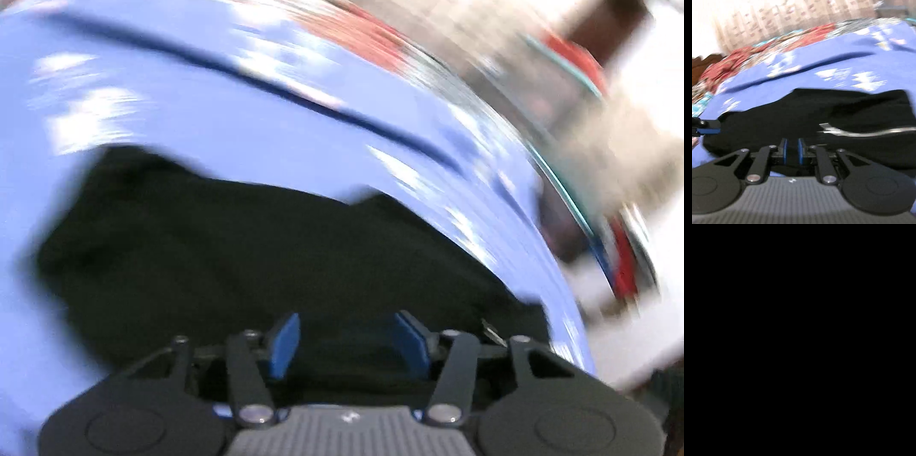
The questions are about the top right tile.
the spot at pixel (849, 17) observed depth = 92.8 centimetres
the spot at pixel (822, 6) observed depth = 90.0 centimetres
the spot at pixel (876, 191) observed depth = 4.5 centimetres
